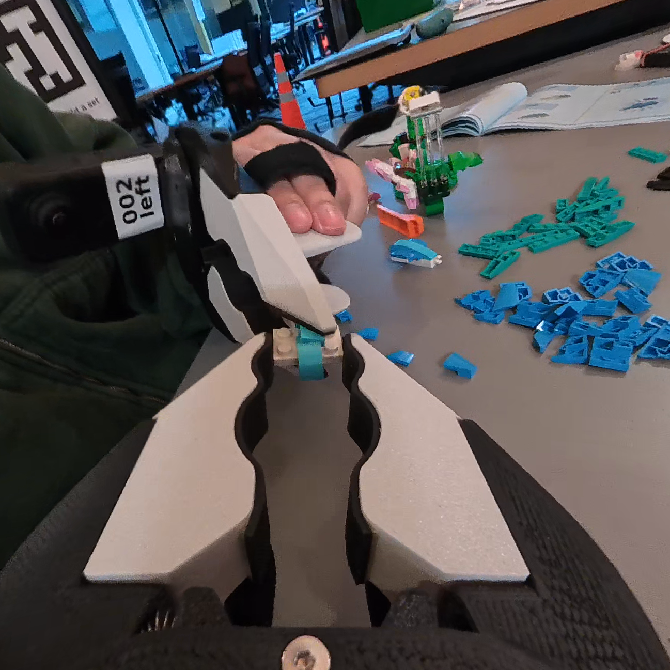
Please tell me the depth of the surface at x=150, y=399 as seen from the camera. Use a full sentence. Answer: The camera is separated from the surface at x=150, y=399 by 32.5 cm.
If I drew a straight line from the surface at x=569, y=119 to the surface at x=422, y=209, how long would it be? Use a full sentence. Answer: The Euclidean distance from the surface at x=569, y=119 to the surface at x=422, y=209 measures 21.2 cm.
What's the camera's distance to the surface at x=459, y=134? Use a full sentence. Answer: The surface at x=459, y=134 has a depth from the camera of 56.5 cm.
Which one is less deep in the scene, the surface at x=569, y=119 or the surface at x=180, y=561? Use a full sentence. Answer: For the surface at x=569, y=119 versus the surface at x=180, y=561, closer to the camera is the surface at x=180, y=561.
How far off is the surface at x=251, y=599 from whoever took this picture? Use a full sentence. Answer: Seen from the camera, the surface at x=251, y=599 lies at a depth of 16.3 cm.
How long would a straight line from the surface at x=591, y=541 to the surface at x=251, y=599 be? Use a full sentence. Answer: The direct distance between the surface at x=591, y=541 and the surface at x=251, y=599 works out to 14.5 cm.
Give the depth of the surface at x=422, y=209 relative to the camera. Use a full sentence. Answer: Relative to the camera, the surface at x=422, y=209 sits at a depth of 41.8 cm.
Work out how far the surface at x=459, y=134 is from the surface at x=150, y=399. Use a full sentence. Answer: The direct distance between the surface at x=459, y=134 and the surface at x=150, y=399 works out to 49.1 cm.
